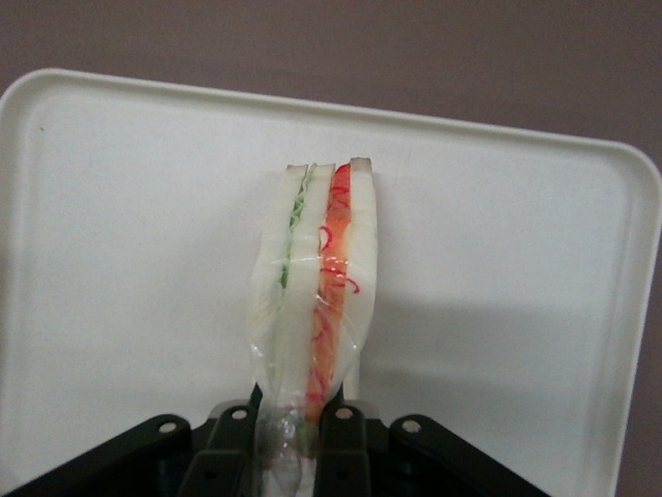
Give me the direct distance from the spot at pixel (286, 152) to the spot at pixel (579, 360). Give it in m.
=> 0.216
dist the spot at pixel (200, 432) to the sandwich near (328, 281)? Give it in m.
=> 0.062
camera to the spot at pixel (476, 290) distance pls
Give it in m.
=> 0.239
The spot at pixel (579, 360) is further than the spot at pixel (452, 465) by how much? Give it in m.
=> 0.148
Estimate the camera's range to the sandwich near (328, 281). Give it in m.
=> 0.141
